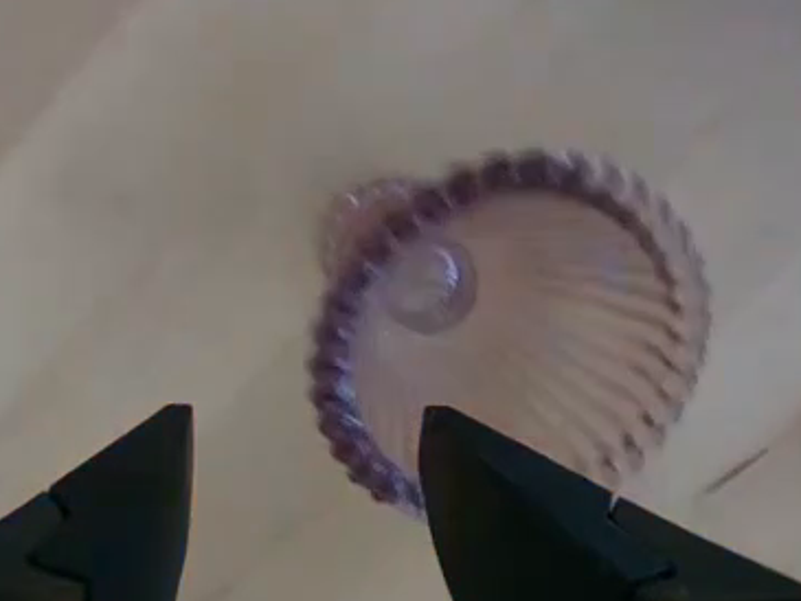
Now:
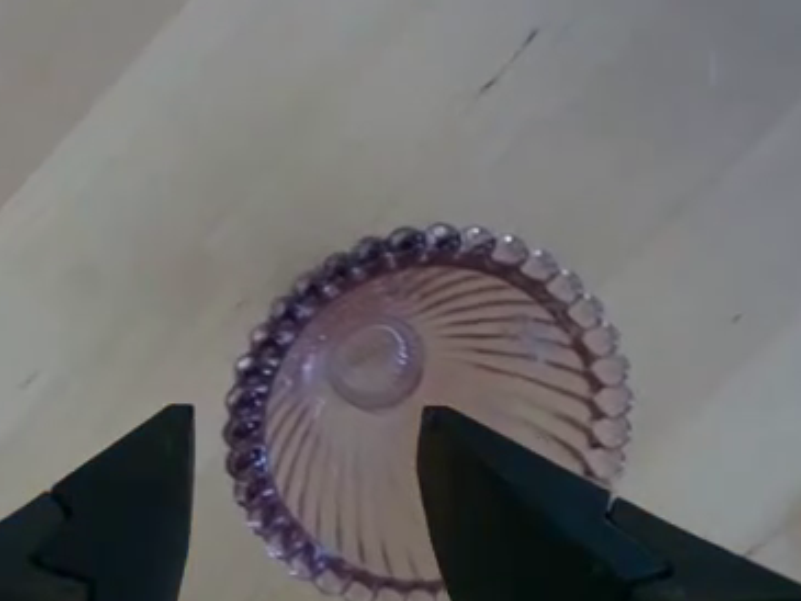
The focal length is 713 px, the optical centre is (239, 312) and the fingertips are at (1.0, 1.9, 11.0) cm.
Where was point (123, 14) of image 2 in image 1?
out of view
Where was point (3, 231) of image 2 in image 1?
[30, 152]
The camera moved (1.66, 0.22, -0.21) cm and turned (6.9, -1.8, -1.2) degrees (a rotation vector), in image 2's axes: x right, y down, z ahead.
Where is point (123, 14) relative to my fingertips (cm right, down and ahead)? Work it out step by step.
Same point in image 1: out of view, so can't triangulate
Depth: about 18.8 cm
Right of the camera = (x - centre x) * depth / focal length = (123 - 239) * 18.8 / 713 = -3.1 cm
Down from the camera = (y - centre y) * depth / focal length = (14 - 312) * 18.8 / 713 = -7.9 cm
From the fingertips = (right, down, depth) - fingertips = (-3.1, -7.9, 18.8) - (1.0, 1.9, 11.0) = (-4.1, -9.8, 7.8) cm
Between the fingers? no
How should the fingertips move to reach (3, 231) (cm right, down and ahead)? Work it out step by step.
Same point in image 1: (30, 152)
Lens distortion: small
Corrected for the turn = (30, 152) rotated by (-6.9, 1.8, 1.2) degrees = (60, 237)
Shift in x = 60 - 3 = 57 px
Pixels from centre = 60 - 239 = -179 px
Depth = (focal length * move right - pixels from centre * move ahead) / shift = (713 * 1.66 - (-179) * (-0.21)) / 57 = (1183.58 - 37.59) / 57 = 1145.99 / 57 = 20.1 cm
Right of the camera = (x - centre x) * depth / focal length = (3 - 239) * 20.1 / 713 = -6.7 cm
Down from the camera = (y - centre y) * depth / focal length = (231 - 312) * 20.1 / 713 = -2.3 cm
From the fingertips = (right, down, depth) - fingertips = (-6.7, -2.3, 20.1) - (1.0, 1.9, 11.0) = (-7.7, -4.2, 9.1) cm
Between the fingers? no
